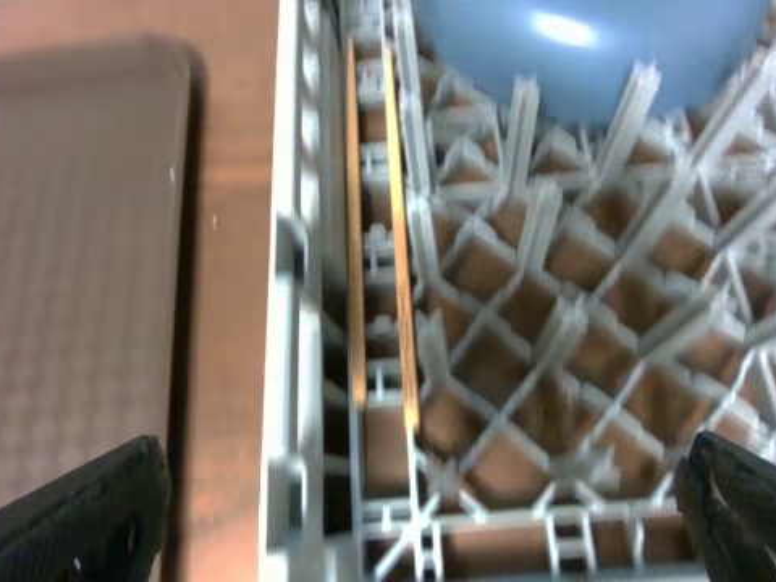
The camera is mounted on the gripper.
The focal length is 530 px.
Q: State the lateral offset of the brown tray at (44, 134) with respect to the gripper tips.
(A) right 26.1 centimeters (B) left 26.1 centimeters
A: B
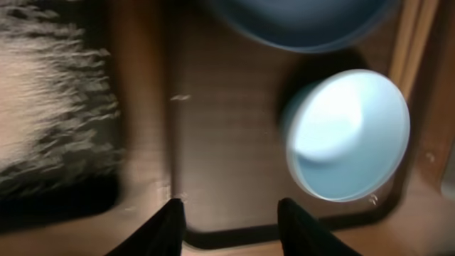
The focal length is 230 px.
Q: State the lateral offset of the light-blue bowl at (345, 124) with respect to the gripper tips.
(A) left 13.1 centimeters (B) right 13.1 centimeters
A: B
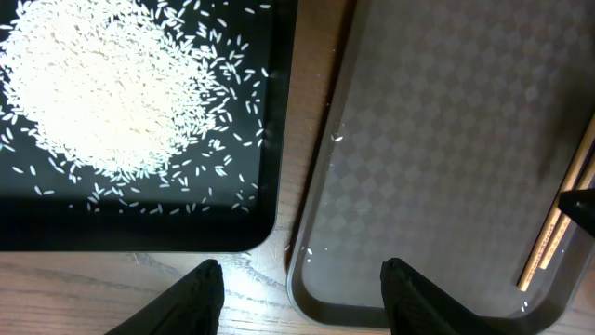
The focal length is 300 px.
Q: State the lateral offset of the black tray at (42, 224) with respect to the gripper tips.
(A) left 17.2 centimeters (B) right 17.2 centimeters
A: A
